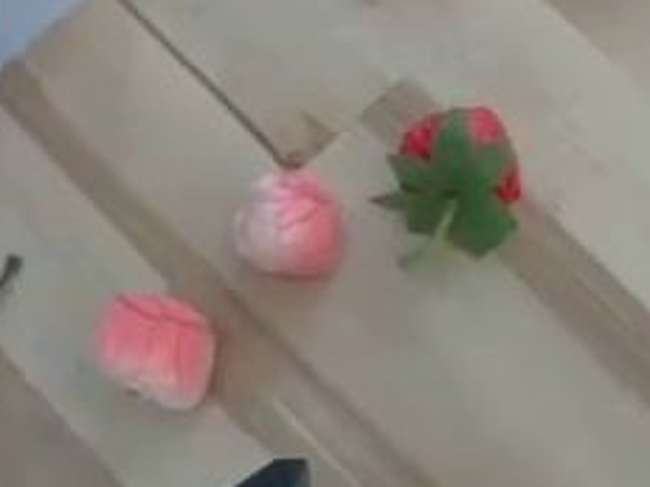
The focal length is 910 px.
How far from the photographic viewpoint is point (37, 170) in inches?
10.39

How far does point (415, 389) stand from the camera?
238 millimetres

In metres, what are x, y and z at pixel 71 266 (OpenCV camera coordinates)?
(-0.066, 0.007, 0.256)

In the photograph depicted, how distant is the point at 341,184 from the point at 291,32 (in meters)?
0.047

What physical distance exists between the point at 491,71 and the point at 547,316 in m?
0.071

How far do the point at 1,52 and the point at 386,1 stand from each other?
107 mm

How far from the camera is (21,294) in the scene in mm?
255

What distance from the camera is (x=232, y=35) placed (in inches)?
10.61

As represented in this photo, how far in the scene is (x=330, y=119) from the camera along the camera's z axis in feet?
0.853

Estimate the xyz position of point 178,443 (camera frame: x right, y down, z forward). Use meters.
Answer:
(-0.037, 0.052, 0.240)

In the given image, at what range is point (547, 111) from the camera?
0.255m

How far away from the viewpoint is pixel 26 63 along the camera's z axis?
273mm

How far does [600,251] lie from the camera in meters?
0.243

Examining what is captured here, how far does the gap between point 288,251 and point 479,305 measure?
5.3 cm

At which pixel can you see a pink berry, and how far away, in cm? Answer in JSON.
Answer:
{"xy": [153, 347], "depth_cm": 22.2}
